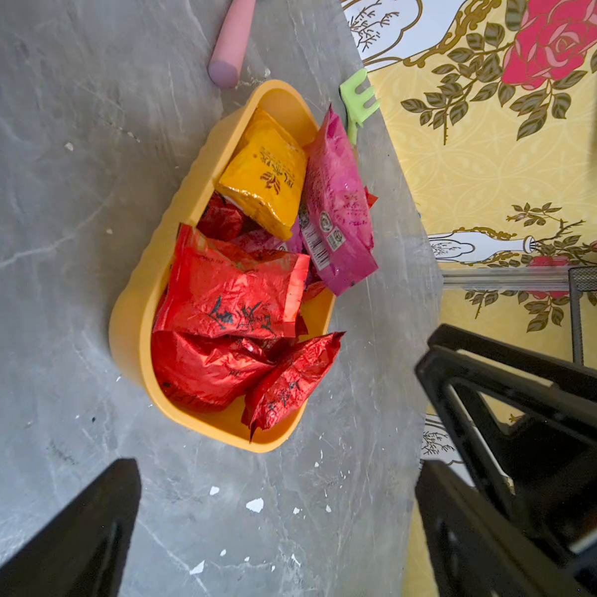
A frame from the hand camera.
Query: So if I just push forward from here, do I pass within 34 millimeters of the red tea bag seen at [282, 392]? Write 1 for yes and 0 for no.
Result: 0
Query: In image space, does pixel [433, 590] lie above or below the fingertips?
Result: below
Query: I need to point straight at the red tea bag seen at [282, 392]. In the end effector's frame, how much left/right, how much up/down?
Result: right 7 millimeters / down 72 millimeters
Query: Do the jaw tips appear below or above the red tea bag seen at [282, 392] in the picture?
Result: below
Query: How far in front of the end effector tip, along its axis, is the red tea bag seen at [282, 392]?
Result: 110 millimeters
